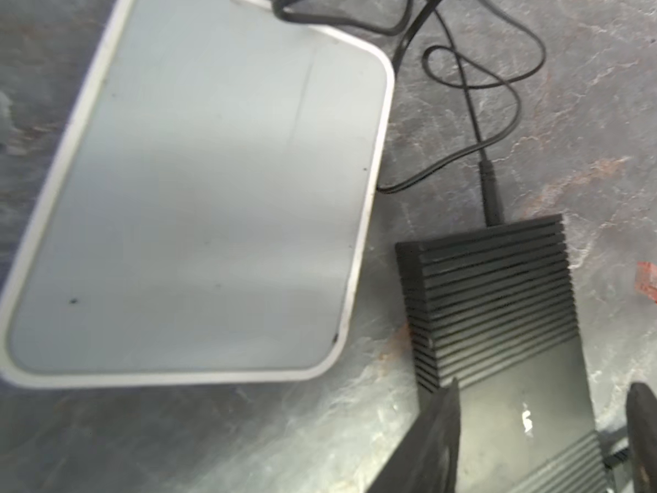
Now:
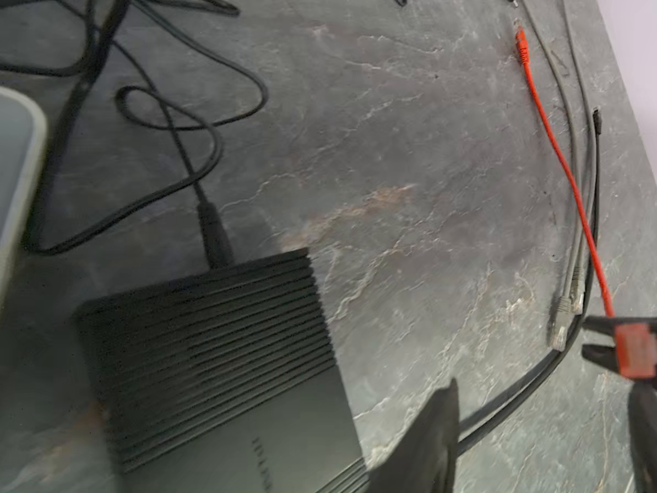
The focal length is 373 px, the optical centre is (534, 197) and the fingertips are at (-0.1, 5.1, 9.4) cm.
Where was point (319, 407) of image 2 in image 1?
[568, 371]
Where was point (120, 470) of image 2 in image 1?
[432, 387]
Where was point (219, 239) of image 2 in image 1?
[495, 195]
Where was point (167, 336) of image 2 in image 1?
[466, 280]
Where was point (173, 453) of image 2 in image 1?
[470, 386]
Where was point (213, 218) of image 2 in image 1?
[491, 175]
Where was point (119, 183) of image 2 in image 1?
[422, 134]
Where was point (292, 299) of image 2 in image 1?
[550, 262]
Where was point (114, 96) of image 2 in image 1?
[421, 54]
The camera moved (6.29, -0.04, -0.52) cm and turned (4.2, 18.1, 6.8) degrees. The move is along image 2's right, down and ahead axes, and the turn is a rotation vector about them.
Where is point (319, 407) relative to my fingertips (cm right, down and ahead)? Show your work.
In image 1: (568, 371)
Lens distortion: small
Corrected for the turn = (568, 371) rotated by (-4.2, -18.1, -6.8) degrees = (471, 410)
Shift in x = 471 - 319 = 152 px
Pixels from centre = 471 - 534 = -63 px
Depth = (focal length · move right - pixels from centre · move ahead) / shift = (373 · 6.29 - (-63) · (-0.52)) / 152 = (2346.17 - 32.76) / 152 = 2313.41 / 152 = 15.2 cm
Right of the camera ≈ -8.8 cm
Down from the camera ≈ 8.0 cm
Offset = (right, down, depth) - fingertips = (-8.8, 8.0, 15.2) - (-0.1, 5.1, 9.4) = (-8.7, 2.9, 5.8) cm
Would closing now pinch that exact spot? no
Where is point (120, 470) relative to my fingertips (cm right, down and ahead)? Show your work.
In image 1: (432, 387)
Lens distortion: small
Corrected for the turn = (432, 387) rotated by (-4.2, -18.1, -6.8) degrees = (311, 476)
Shift in x = 311 - 120 = 191 px
Pixels from centre = 311 - 534 = -223 px
Depth = (focal length · move right - pixels from centre · move ahead) / shift = (373 · 6.29 - (-223) · (-0.52)) / 191 = (2346.17 - 115.96) / 191 = 2230.21 / 191 = 11.7 cm
Right of the camera ≈ -13.0 cm
Down from the camera ≈ 8.0 cm
Offset = (right, down, depth) - fingertips = (-13.0, 8.0, 11.7) - (-0.1, 5.1, 9.4) = (-12.9, 2.9, 2.3) cm
Would closing now pinch that exact spot? no
